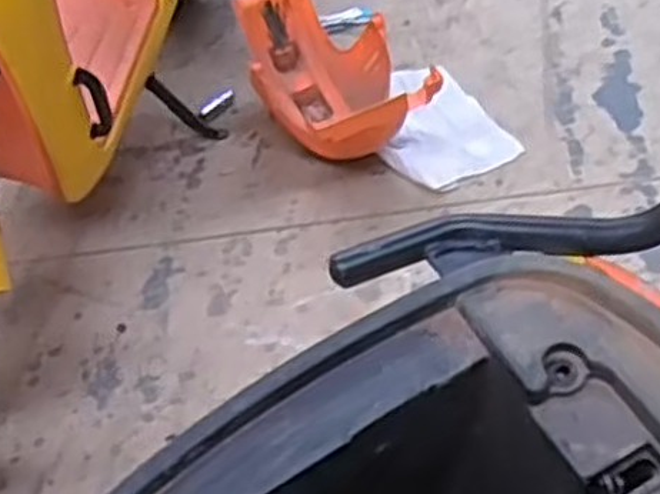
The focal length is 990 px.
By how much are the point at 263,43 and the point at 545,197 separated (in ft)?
1.934

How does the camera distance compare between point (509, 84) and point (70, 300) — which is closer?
point (70, 300)

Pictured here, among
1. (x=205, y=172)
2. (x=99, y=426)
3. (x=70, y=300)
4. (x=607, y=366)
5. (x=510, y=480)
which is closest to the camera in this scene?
(x=607, y=366)

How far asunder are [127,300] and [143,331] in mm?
75

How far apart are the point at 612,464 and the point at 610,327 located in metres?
0.062

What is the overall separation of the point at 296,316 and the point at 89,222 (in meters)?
0.417

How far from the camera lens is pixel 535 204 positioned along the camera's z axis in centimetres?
150.1

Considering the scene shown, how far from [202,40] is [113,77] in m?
0.467

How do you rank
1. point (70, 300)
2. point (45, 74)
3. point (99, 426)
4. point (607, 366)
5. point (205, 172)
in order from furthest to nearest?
point (205, 172)
point (70, 300)
point (99, 426)
point (45, 74)
point (607, 366)

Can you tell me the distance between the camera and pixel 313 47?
181.9cm

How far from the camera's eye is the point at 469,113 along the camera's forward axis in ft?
5.603

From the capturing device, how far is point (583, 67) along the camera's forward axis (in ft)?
5.848

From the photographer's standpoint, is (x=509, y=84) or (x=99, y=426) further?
(x=509, y=84)

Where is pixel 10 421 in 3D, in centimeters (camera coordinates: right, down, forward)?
(-41.4, 22.7, 133.0)

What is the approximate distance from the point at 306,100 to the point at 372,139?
34.2 centimetres

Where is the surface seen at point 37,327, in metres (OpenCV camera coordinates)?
(-0.414, 0.114, 1.446)

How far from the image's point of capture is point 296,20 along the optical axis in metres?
1.810

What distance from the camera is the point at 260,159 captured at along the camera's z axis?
1704mm

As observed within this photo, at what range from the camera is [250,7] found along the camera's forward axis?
5.730 ft

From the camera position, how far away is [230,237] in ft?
5.066

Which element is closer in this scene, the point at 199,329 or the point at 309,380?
the point at 309,380

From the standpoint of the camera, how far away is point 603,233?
1.564ft

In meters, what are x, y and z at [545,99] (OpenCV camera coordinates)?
(0.382, -0.263, 1.719)
